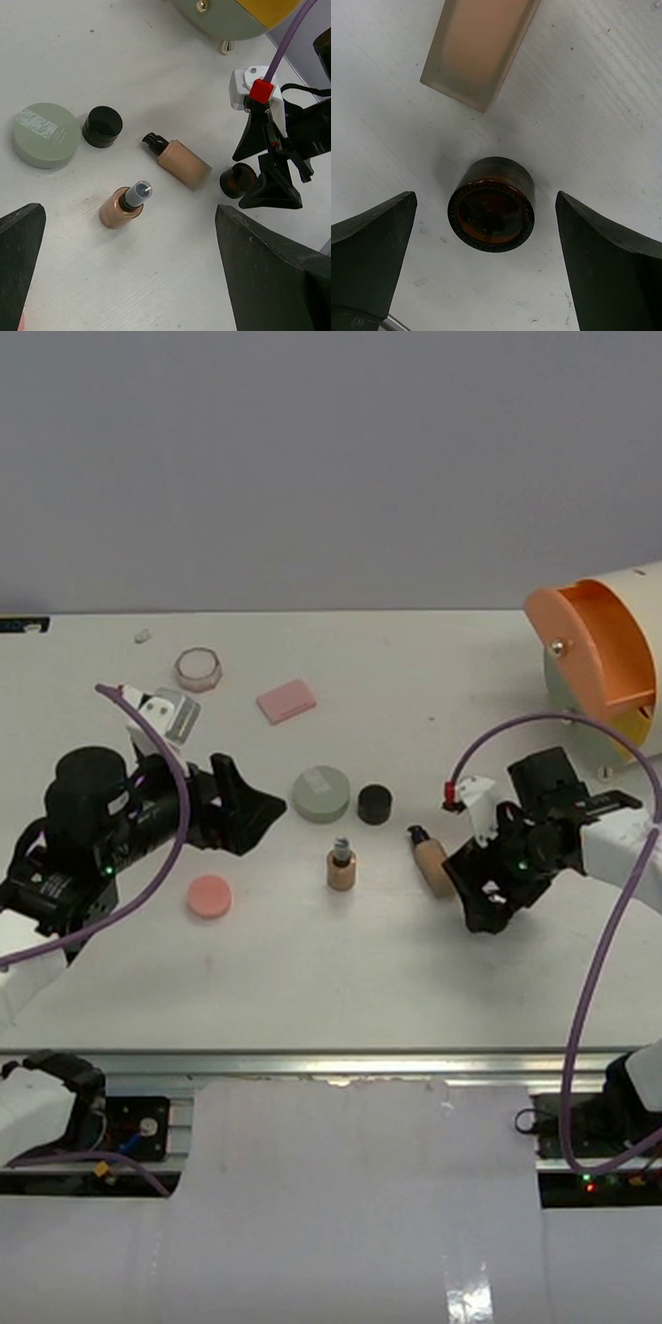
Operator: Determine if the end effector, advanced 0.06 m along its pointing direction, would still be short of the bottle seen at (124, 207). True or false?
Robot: true
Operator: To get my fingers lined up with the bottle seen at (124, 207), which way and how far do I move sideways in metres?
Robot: 0.012 left
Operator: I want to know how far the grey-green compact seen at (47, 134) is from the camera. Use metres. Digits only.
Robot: 0.366
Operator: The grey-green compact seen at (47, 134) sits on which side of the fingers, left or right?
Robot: left
